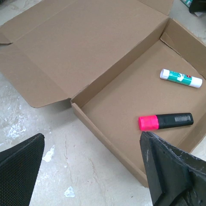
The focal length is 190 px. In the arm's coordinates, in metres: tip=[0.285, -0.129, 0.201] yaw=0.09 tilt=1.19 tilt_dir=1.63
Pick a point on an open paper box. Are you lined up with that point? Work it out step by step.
Open paper box: at (122, 92)
Where the gripper would land if it went straight down: (90, 154)
Offset right in the picture ~ 0.058 m
Offset up in the picture ~ 0.120 m
Picture right, in the arm's axes = (cos(yaw), sin(yaw)) = (cos(0.09), sin(0.09)) = (0.996, 0.090)
Picture up, in the arm's axes = (-sin(yaw), cos(yaw)) = (-0.090, 0.996)
Move = offset right * picture right + offset up * picture up = 0.058 * (0.996, 0.090) + 0.120 * (-0.090, 0.996) = (0.047, 0.125) m
New position = tip + move = (0.285, -0.129) + (0.047, 0.125) = (0.332, -0.004) m
Length of the move = sqrt(0.047**2 + 0.125**2) = 0.134 m
Lined up (within 0.02 m)? 0.134 >= 0.02, so no
